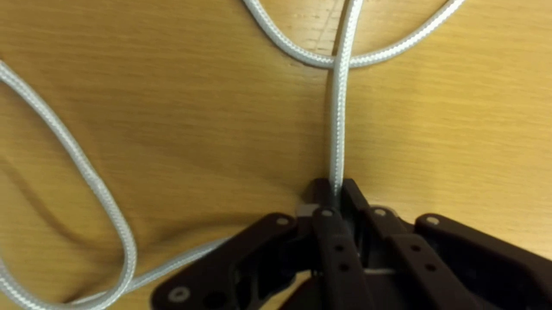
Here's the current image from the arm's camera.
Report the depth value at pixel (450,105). Close to 16.3 cm.
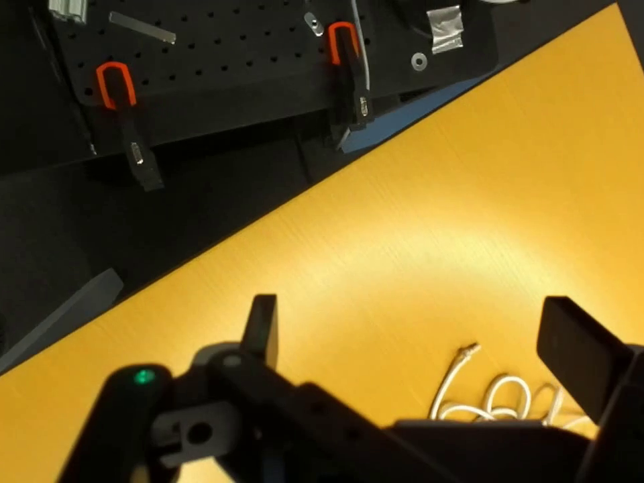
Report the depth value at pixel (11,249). Close to 138.3 cm.
